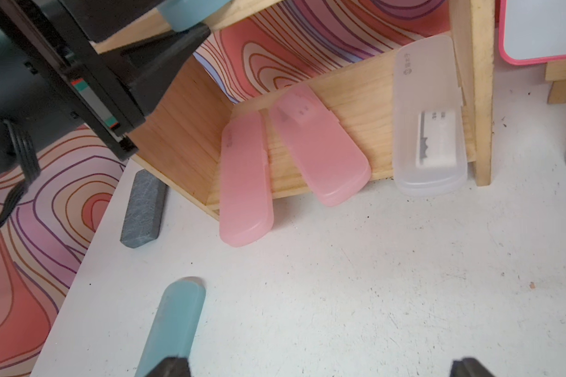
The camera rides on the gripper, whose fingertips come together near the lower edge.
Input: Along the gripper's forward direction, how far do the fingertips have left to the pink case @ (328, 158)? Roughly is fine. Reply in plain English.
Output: Something like 0.31 m.
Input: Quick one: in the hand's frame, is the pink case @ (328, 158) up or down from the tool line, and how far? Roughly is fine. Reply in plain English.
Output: The gripper should go 0.04 m down.
